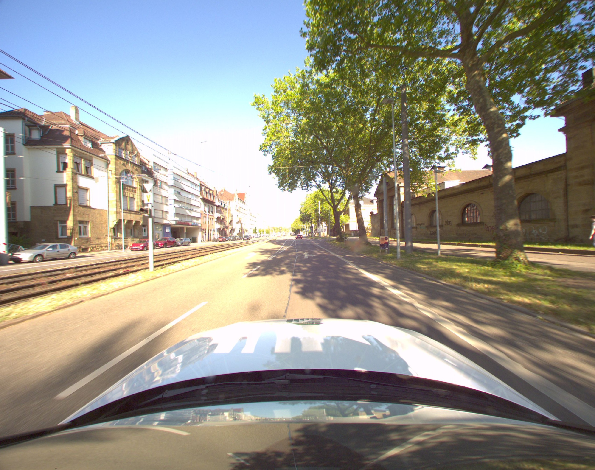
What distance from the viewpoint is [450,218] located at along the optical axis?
76.1ft

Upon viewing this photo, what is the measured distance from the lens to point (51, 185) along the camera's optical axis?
80.4ft

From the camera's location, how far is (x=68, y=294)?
5.77 metres

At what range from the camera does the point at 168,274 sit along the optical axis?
8570 mm

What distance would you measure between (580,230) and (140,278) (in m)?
21.9

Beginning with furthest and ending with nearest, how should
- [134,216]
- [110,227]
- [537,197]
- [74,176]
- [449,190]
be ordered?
1. [134,216]
2. [110,227]
3. [74,176]
4. [449,190]
5. [537,197]

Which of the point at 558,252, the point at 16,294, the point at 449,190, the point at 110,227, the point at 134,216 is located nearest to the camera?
the point at 16,294

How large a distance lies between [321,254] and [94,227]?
1134 inches

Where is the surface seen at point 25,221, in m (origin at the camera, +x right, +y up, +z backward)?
(-29.71, 1.27, -23.93)

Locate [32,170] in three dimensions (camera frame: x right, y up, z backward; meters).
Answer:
(-29.58, 6.84, -24.45)

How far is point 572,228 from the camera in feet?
42.4

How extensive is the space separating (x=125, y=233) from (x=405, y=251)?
37000 millimetres

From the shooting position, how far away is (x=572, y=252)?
405 inches

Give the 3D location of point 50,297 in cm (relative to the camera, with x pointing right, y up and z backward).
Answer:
(-623, -156, -553)

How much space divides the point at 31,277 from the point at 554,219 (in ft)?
91.9

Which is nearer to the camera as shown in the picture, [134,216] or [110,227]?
[110,227]

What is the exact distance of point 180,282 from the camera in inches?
287

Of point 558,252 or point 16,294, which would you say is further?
point 558,252

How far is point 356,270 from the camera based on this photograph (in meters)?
9.45

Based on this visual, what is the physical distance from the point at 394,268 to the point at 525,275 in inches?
174

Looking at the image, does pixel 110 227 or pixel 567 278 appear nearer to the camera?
pixel 567 278

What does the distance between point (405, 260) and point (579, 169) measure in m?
11.6

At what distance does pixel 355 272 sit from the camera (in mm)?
9070
